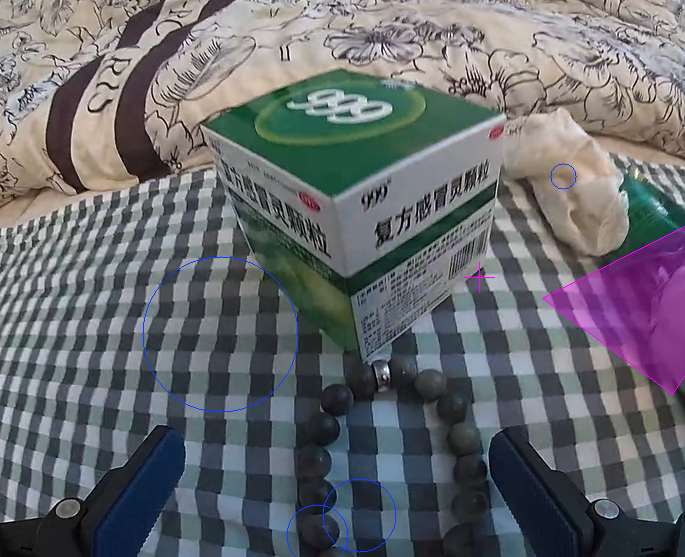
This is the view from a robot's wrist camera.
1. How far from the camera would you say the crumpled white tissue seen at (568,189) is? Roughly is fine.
16 cm
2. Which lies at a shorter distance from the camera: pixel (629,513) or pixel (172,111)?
pixel (629,513)
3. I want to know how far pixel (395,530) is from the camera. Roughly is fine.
10 cm
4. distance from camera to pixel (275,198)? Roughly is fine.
11 cm
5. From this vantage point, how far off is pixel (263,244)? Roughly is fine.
15 cm
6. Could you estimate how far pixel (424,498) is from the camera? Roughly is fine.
10 cm
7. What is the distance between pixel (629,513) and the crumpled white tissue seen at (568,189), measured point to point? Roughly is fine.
15 cm
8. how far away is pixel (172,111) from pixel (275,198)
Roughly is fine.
19 cm
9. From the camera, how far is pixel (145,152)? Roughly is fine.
25 cm
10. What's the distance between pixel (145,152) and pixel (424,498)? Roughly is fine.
29 cm
